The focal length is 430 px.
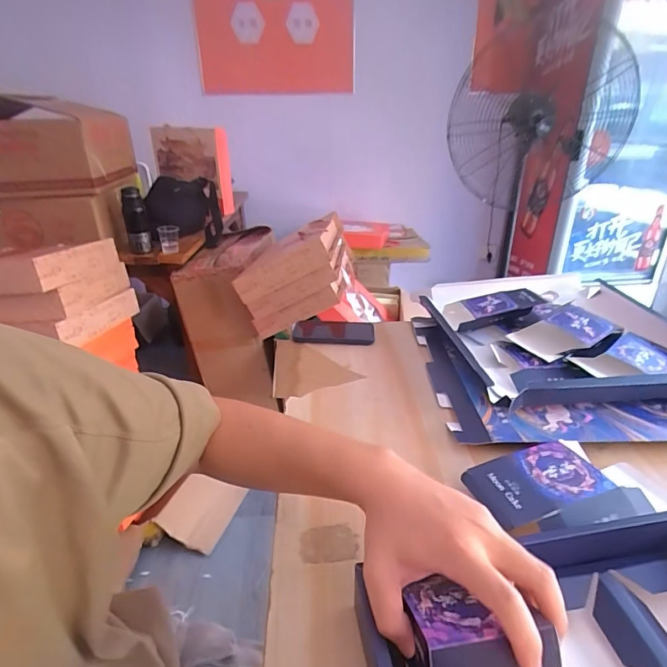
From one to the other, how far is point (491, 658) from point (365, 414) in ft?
1.301

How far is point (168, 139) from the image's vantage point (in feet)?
5.833

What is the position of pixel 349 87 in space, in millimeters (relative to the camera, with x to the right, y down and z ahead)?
(65, -986, 1733)

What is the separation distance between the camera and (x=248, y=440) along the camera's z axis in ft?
1.449

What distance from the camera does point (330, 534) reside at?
45.6 cm

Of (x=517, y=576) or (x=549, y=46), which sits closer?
(x=517, y=576)

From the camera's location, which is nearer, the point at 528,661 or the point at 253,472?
the point at 528,661

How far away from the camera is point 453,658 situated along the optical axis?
0.270 metres

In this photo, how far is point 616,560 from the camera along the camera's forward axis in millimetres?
391

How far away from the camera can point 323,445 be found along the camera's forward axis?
0.416 m

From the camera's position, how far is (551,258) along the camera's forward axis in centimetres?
203.9

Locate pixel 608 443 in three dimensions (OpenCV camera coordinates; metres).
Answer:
(0.351, 0.140, 0.551)

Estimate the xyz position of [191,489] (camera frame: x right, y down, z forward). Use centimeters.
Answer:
(-41.2, 45.4, 125.9)

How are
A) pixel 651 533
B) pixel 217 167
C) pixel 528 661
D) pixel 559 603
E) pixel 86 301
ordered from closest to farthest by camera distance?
pixel 528 661 → pixel 559 603 → pixel 651 533 → pixel 86 301 → pixel 217 167

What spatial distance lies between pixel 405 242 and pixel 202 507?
5.247 ft

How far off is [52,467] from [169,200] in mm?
1352

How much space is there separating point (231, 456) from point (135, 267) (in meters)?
1.180

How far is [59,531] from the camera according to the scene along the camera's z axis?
0.300 m

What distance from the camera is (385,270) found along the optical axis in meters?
2.245

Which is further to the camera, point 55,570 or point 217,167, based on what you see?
point 217,167

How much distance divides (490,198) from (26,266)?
1.466m

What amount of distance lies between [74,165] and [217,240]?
53.7 centimetres

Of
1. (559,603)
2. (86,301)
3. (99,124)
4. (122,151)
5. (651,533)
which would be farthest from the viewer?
(122,151)
